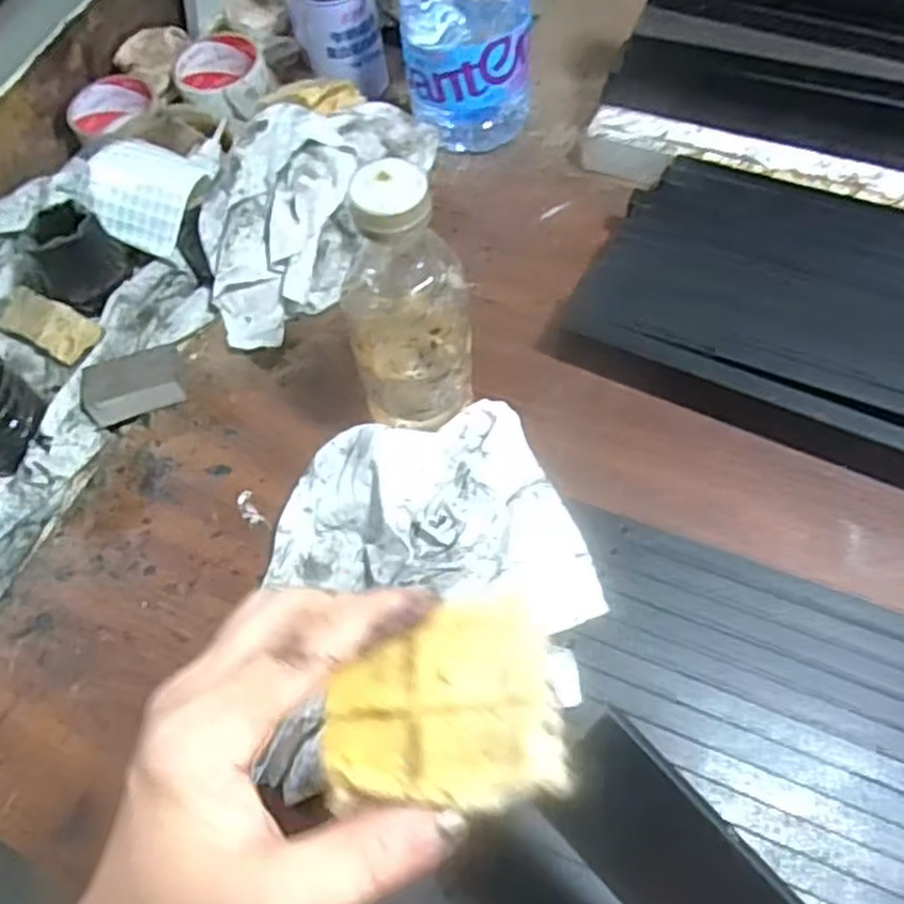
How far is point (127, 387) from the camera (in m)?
0.560
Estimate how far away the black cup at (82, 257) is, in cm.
60.7
